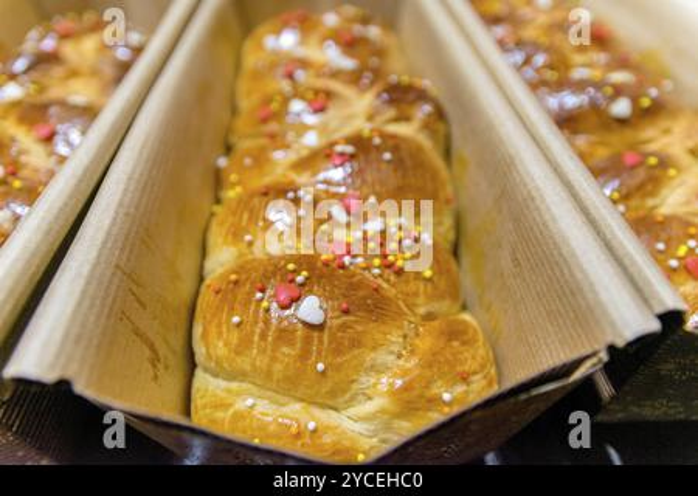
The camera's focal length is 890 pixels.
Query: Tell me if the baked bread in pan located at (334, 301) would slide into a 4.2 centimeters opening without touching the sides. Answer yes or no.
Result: No.
